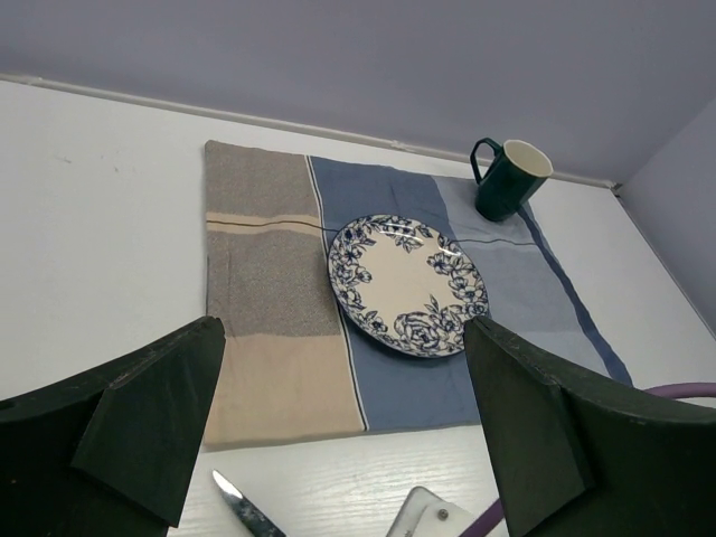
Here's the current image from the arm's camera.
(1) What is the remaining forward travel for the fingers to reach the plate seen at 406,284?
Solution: Something like 25.9 cm.
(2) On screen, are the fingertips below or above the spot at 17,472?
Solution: The fingertips appear above the spot at 17,472 in the picture.
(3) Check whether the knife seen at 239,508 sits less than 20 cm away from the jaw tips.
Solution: No
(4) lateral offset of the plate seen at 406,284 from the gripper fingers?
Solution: Estimate: 6.4 cm right.
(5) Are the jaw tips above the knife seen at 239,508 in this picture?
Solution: Yes.
